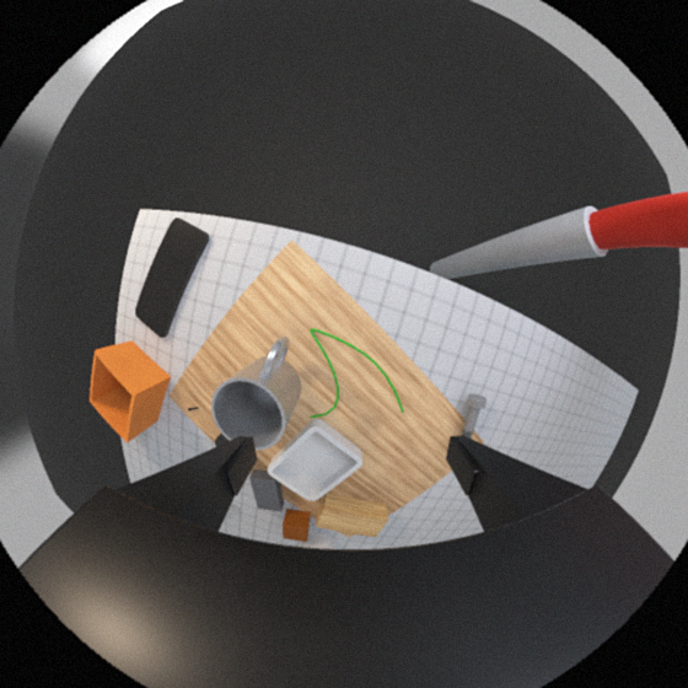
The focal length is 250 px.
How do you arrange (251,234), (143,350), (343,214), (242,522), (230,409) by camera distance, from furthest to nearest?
(343,214)
(242,522)
(143,350)
(251,234)
(230,409)

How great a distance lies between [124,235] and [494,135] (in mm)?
2324

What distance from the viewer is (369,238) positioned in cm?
102.1

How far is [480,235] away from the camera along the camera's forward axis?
39.63 inches

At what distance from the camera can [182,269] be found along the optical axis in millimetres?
255

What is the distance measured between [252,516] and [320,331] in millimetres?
343

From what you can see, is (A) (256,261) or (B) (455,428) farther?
(B) (455,428)

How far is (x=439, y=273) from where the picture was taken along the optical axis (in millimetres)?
950

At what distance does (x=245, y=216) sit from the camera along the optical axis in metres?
1.00

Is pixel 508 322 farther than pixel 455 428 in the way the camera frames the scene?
No

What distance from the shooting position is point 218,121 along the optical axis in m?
0.88

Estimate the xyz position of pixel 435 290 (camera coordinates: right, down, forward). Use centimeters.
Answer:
(10.6, -6.2, 26.7)

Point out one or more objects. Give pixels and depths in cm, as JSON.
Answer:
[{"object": "phone", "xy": [170, 275], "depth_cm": 25.6}, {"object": "mug", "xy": [253, 403], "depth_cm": 28.7}, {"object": "bolt", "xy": [473, 413], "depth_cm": 27.4}, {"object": "block", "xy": [267, 490], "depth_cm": 29.3}, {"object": "tray", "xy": [315, 461], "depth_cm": 30.3}]

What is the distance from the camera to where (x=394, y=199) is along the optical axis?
986 millimetres

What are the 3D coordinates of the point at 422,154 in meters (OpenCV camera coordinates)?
(0.391, -0.952, 0.935)

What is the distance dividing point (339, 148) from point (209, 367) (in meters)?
1.19

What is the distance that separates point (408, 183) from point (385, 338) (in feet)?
3.46

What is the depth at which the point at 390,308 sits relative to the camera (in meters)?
0.27
